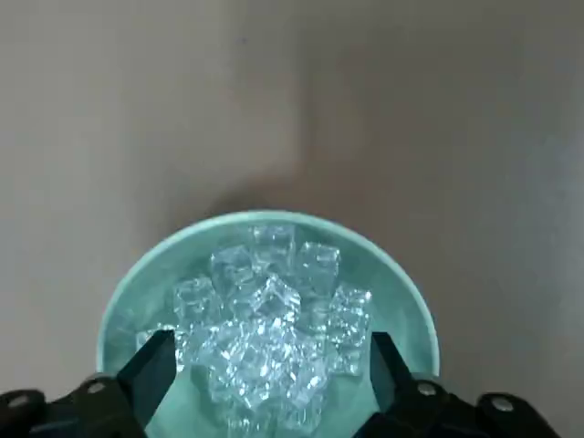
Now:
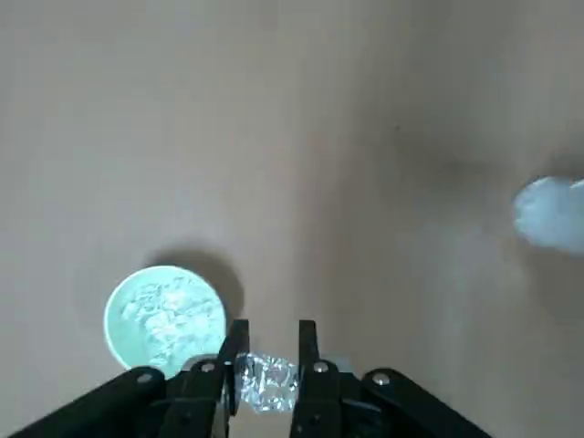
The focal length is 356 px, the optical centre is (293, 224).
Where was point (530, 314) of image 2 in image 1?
out of view
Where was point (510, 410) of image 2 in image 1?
out of view
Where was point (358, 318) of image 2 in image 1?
out of view
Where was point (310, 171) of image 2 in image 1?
out of view
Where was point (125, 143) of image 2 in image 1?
out of view
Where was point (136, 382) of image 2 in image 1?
on the gripper
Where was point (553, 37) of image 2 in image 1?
out of view
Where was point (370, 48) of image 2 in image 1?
out of view
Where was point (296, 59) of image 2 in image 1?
out of view
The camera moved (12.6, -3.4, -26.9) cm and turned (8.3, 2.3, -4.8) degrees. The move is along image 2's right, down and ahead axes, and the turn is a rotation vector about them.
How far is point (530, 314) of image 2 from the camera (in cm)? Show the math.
Match in image 1: out of view, so can't triangulate
Depth ≈ 47.3 cm
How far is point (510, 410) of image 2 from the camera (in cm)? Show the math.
Match in image 1: out of view, so can't triangulate
Depth ≈ 48.0 cm
